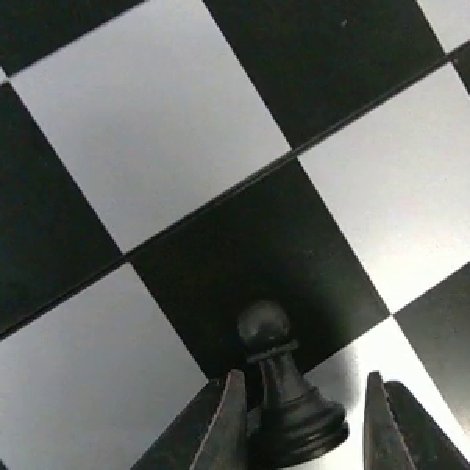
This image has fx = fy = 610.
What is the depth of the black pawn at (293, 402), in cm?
9.2
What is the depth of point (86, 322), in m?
0.095
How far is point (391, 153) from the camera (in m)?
0.103
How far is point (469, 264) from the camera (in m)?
0.107
